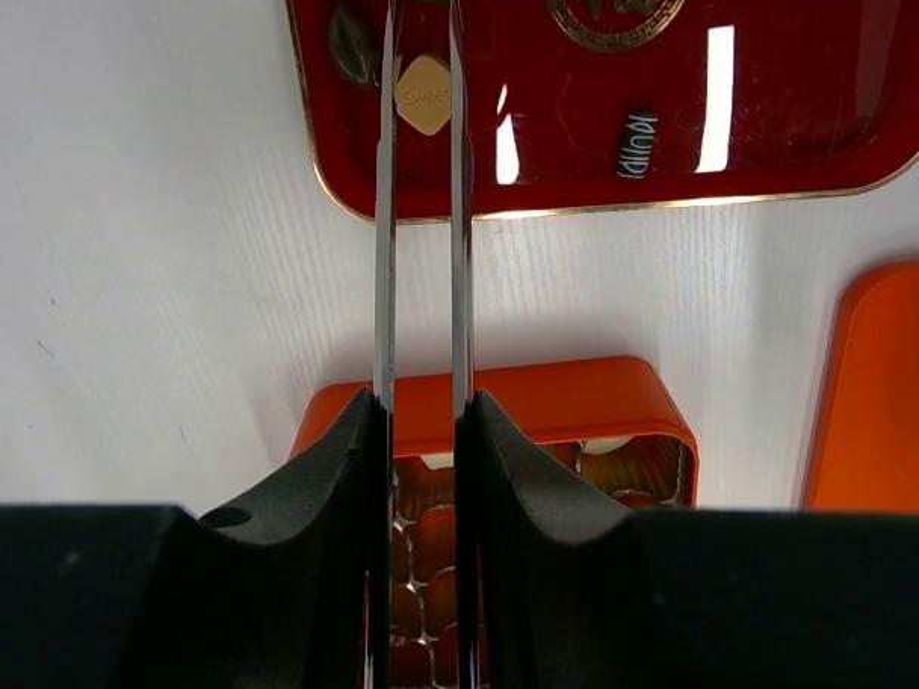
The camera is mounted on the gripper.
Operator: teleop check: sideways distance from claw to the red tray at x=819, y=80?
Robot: About 15.5 cm to the right, I think.
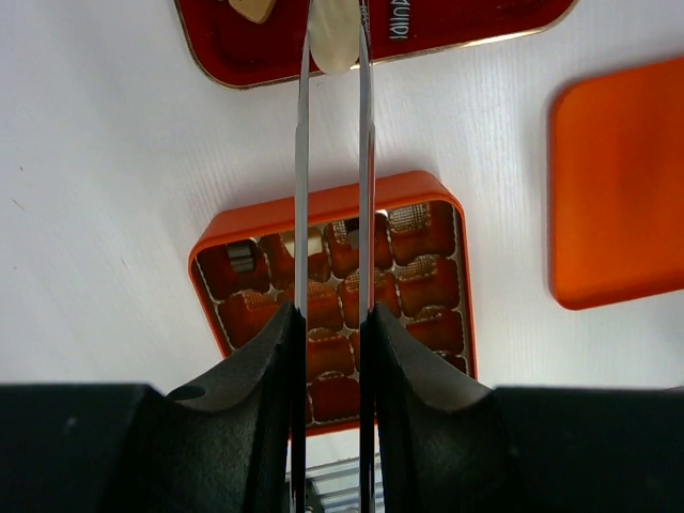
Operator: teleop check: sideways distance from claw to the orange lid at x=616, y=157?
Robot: About 20.8 cm to the right, I think.
